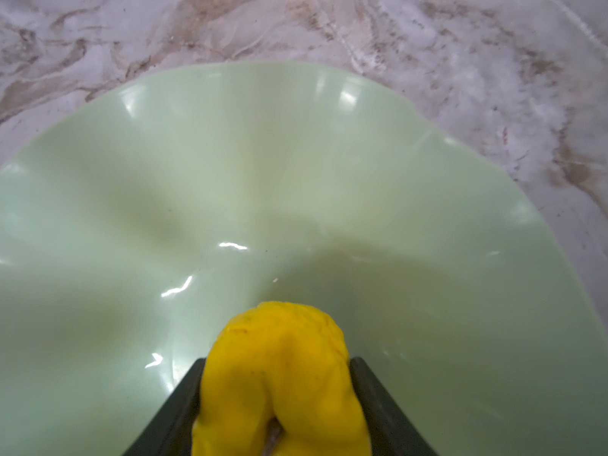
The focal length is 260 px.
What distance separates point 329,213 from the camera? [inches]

4.8 inches

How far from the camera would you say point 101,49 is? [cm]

14.5 centimetres

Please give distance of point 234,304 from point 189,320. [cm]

2.5 centimetres

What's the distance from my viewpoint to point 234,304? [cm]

13.3 centimetres

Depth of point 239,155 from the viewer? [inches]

4.0 inches

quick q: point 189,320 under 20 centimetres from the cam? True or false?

true

